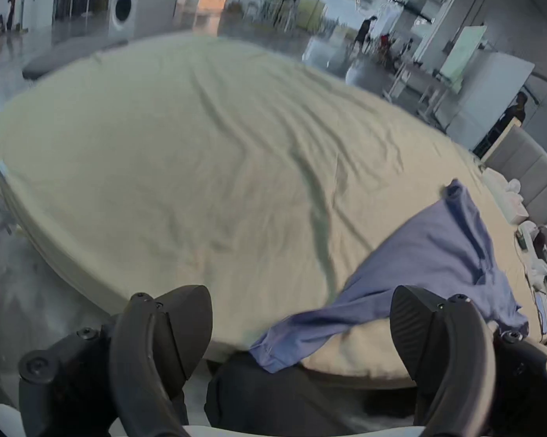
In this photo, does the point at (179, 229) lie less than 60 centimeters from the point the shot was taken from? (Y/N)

Y

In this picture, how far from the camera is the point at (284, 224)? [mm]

Roughly 303 millimeters

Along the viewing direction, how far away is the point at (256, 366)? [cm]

Roughly 19.1 centimeters

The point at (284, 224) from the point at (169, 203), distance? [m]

Roughly 0.156 meters

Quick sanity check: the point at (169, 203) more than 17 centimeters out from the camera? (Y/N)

Y

